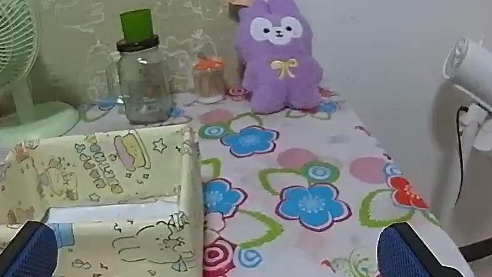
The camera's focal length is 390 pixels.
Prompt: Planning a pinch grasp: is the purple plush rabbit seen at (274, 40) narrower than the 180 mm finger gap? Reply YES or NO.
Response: YES

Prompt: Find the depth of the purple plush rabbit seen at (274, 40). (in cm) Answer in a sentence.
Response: The purple plush rabbit seen at (274, 40) is at a depth of 63.1 cm.

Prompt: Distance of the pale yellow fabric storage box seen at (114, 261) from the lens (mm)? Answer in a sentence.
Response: The z-distance from the camera to the pale yellow fabric storage box seen at (114, 261) is 263 mm.

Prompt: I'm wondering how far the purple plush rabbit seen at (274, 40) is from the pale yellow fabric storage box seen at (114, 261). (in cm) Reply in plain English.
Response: Straight-line distance, the pale yellow fabric storage box seen at (114, 261) to the purple plush rabbit seen at (274, 40): 46.6 cm.

